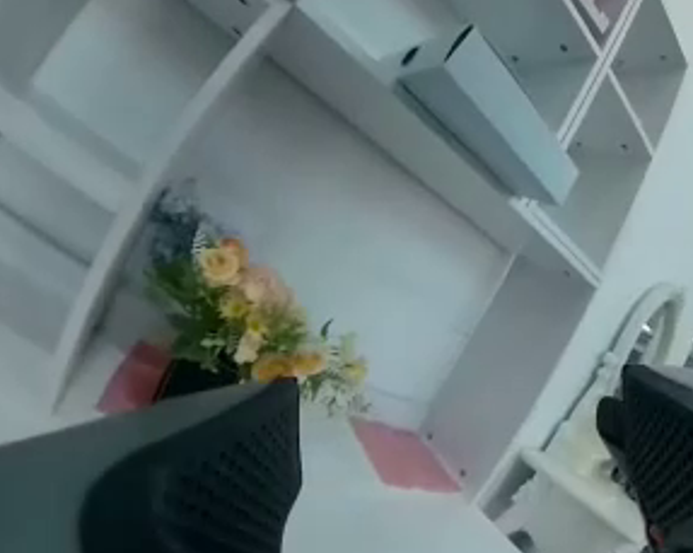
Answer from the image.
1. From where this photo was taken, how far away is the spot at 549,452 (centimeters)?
116.4 centimeters
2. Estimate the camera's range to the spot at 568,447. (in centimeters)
112.4 centimeters
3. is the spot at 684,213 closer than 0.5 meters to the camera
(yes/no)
No
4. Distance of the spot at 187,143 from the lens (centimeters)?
38.0 centimeters
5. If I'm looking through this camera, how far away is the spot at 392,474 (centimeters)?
66.3 centimeters
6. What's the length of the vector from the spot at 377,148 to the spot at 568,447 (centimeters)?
122.4 centimeters
